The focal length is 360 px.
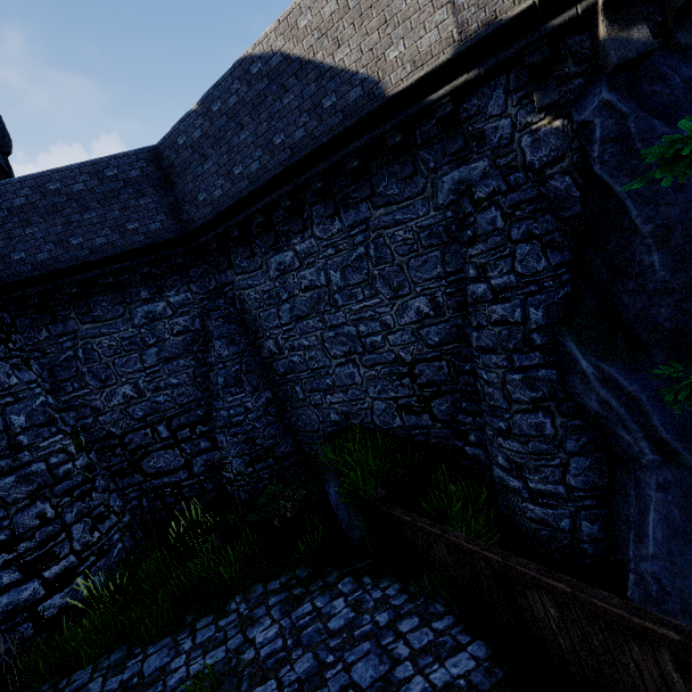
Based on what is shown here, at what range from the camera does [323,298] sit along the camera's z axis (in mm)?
9348

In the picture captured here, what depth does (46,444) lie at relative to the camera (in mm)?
8542

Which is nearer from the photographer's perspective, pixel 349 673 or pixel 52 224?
pixel 349 673

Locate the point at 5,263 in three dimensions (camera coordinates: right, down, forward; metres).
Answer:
(-9.23, -2.23, 10.07)

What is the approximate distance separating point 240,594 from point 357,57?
34.0 feet

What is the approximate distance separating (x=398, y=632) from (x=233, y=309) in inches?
356

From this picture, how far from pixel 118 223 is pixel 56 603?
9.37 meters

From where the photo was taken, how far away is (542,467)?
5836 millimetres

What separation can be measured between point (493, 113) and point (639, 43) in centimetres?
198

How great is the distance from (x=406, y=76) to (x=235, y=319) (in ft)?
24.7

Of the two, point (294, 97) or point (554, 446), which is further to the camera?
point (294, 97)

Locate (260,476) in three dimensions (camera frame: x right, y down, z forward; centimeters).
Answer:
(-248, 378, 1051)

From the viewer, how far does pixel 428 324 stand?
7.99 meters

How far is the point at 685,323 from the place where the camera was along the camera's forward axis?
4.59 meters

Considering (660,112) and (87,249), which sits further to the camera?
(87,249)

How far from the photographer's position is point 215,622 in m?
6.52

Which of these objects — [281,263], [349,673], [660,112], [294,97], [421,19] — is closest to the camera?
[349,673]

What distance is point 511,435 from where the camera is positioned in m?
6.22

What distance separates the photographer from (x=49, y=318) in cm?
1060

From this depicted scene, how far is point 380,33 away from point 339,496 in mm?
9161

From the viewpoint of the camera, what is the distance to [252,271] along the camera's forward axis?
10.5 m

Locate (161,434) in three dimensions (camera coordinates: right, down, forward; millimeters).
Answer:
(-5809, 2784, 11506)

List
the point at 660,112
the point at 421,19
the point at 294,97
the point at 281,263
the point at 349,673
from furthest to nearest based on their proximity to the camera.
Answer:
1. the point at 281,263
2. the point at 294,97
3. the point at 421,19
4. the point at 660,112
5. the point at 349,673
